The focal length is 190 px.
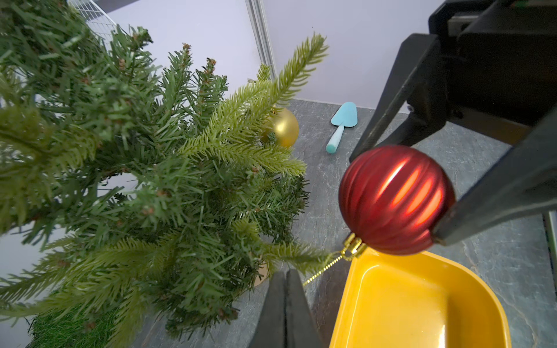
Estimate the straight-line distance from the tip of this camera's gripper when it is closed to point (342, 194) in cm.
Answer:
5.2

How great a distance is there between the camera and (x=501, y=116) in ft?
0.32

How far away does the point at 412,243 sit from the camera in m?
0.09

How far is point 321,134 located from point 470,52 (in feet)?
1.56

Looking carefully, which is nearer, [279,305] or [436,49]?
[279,305]

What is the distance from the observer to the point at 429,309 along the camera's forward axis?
27.7 cm

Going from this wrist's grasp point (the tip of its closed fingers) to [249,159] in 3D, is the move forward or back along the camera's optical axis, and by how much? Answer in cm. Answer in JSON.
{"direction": "forward", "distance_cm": 6.5}

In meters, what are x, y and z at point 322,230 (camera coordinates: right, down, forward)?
(0.081, 0.109, 0.386)

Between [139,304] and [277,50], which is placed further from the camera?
[277,50]

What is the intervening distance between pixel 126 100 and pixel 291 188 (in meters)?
0.16

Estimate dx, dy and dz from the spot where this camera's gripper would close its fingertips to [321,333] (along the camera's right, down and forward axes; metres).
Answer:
(0.059, 0.174, 0.195)

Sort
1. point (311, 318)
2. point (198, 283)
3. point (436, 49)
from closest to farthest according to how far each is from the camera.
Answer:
point (311, 318) < point (436, 49) < point (198, 283)

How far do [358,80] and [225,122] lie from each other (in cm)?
56.4

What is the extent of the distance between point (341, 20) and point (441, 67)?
539 millimetres

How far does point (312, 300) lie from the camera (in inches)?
12.52

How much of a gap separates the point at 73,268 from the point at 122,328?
5.7 cm

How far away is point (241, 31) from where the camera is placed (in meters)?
0.61

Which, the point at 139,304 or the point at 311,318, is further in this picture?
the point at 139,304

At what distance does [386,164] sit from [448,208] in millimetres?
29

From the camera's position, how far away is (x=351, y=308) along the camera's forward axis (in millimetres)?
294

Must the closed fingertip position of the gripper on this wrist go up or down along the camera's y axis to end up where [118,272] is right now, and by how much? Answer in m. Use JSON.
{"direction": "down", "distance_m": 0.025}

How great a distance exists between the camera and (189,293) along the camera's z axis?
0.377ft

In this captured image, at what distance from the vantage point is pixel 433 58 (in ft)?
0.32

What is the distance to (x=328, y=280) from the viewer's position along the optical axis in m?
0.33

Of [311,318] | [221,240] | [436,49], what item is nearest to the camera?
[311,318]

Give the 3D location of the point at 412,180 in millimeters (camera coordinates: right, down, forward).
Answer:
(57, 4, 84)

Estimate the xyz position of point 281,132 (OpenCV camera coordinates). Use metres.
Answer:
(0.001, -0.048, 0.256)
